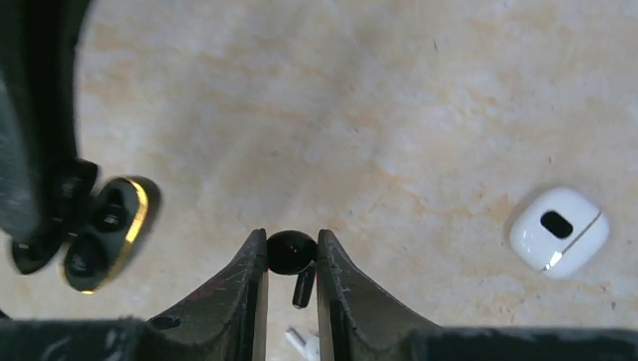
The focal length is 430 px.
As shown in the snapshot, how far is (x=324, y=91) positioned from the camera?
327 millimetres

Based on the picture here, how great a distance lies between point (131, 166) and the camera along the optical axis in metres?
0.347

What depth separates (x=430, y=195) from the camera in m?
0.301

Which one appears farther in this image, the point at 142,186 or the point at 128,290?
the point at 128,290

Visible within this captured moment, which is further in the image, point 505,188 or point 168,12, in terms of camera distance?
point 168,12

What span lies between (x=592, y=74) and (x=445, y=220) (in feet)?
0.462

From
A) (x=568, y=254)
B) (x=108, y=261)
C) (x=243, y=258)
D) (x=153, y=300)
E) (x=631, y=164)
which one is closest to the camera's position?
(x=243, y=258)

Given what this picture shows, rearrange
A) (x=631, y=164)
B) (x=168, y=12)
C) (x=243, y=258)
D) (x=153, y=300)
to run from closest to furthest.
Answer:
1. (x=243, y=258)
2. (x=631, y=164)
3. (x=153, y=300)
4. (x=168, y=12)

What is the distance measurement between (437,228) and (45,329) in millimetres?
283

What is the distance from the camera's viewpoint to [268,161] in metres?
0.326

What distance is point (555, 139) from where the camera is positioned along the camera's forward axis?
0.292m

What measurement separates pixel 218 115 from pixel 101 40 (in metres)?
0.138

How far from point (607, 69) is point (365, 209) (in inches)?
7.47

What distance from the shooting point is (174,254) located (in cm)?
32.8

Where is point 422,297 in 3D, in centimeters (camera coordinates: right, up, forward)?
(7.0, -7.9, 29.1)

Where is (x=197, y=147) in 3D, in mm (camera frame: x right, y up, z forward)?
(-97, 26, 339)

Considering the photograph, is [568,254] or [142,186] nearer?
[142,186]

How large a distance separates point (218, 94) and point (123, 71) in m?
0.093

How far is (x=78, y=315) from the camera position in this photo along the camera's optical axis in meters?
0.335

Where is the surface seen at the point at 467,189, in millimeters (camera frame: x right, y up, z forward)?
(102, -6, 297)

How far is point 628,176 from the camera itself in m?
0.281

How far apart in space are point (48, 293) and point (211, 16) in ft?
0.872

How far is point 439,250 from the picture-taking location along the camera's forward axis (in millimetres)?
294
